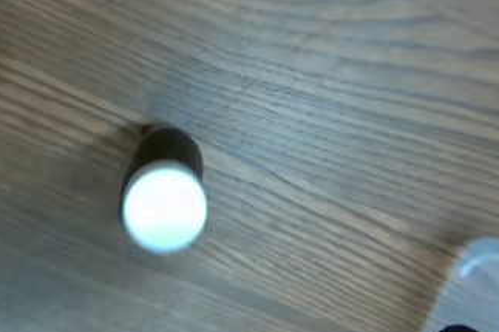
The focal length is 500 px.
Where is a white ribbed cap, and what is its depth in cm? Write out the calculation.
Location: (166, 204)
Edge pixels: (164, 161), (164, 252)
Size in pixels = 252 - 161 = 91 px
Physical size: about 3.3 cm
Distance from the camera = focal length * physical size / size in pixels = 500 * 3.3 / 91 = 18.1 cm
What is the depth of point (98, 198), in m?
0.281
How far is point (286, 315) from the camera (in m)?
0.299
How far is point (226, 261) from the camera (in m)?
0.292
